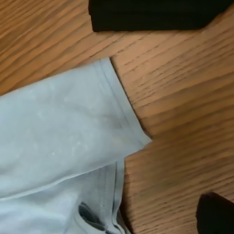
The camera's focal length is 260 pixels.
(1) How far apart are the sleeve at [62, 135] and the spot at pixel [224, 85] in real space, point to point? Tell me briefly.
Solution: 15.1 cm
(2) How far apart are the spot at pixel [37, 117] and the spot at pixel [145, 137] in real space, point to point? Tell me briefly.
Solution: 10.6 cm
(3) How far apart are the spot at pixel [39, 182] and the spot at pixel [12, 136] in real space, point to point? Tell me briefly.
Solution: 5.6 cm
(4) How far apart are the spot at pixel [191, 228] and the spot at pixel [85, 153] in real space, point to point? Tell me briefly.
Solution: 11.7 cm
